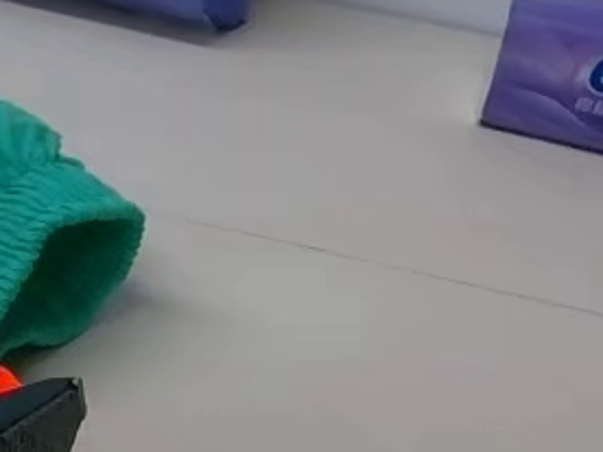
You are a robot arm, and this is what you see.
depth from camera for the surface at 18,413 84mm
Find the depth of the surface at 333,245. 324mm
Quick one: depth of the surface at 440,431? 229mm
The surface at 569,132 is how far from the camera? 491mm
